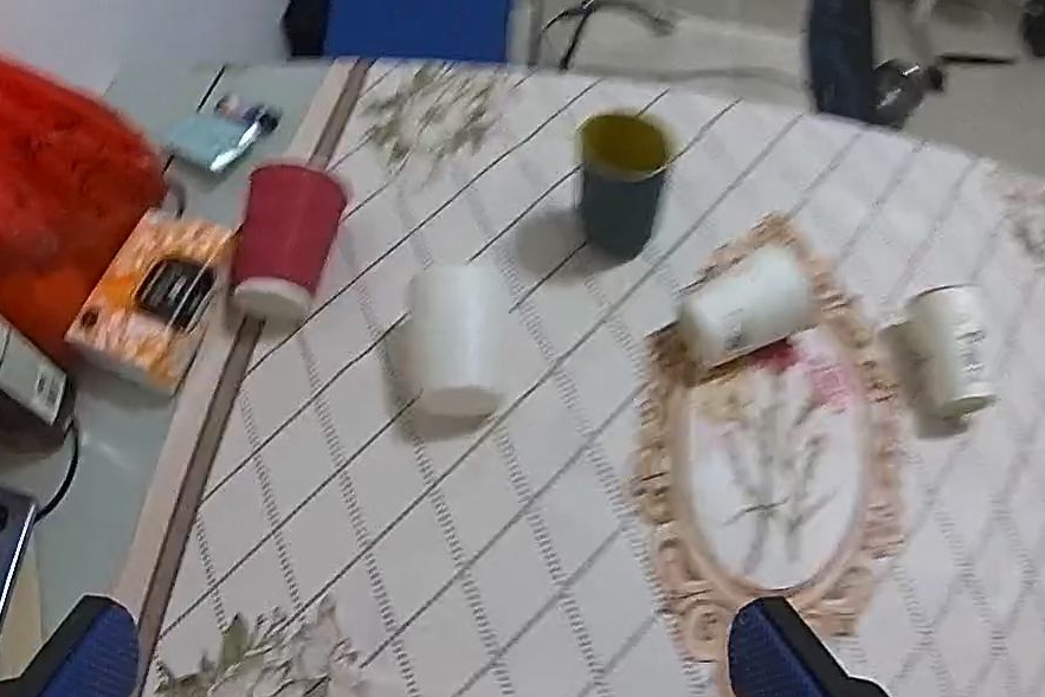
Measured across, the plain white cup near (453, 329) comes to 6.7 centimetres.
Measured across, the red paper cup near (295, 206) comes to 7.4 centimetres.
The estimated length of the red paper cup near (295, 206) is 13.1 centimetres.
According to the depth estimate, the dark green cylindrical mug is 51.8 centimetres from the camera.
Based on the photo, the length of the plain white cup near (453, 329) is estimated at 10.6 centimetres.
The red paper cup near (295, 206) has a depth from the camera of 56.4 centimetres.
